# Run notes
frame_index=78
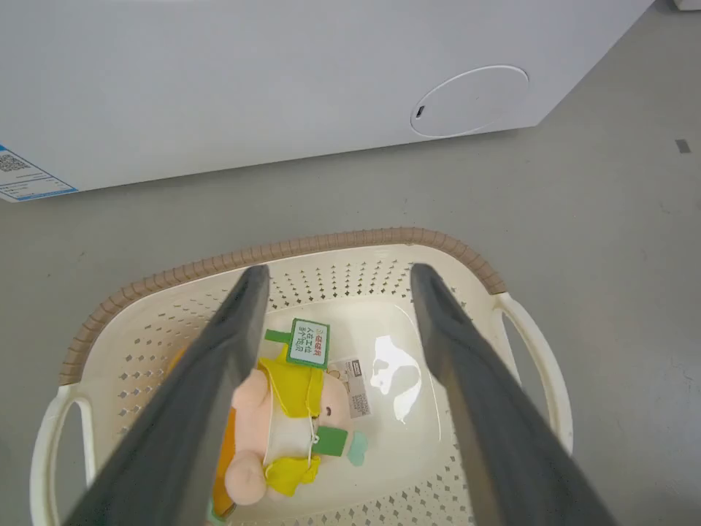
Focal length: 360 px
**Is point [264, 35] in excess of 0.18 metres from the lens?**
Yes

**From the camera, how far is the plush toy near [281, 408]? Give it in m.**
0.298 metres

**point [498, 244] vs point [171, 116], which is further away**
Point [498, 244]

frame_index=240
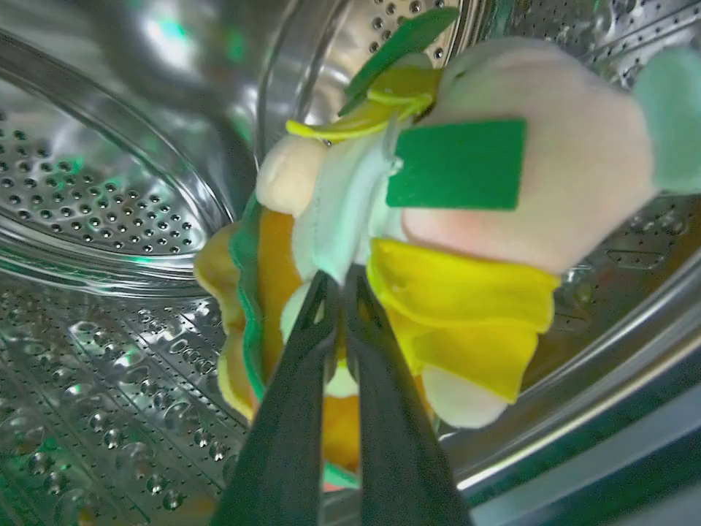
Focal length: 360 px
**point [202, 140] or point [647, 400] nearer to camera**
Point [647, 400]

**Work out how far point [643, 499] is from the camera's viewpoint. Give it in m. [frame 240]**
0.123 metres

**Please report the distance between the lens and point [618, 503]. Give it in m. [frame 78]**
0.349 metres

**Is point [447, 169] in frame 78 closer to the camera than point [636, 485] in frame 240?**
No

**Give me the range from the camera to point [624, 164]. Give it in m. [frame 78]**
0.449 metres

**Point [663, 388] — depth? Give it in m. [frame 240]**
0.126 metres

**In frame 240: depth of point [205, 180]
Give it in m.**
0.349 metres

